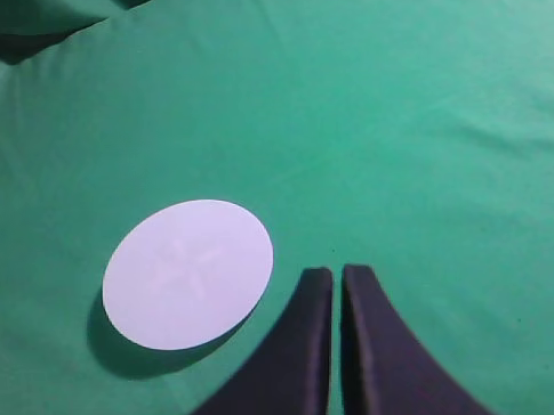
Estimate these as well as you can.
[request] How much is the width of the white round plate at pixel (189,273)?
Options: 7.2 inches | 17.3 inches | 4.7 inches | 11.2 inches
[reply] 4.7 inches
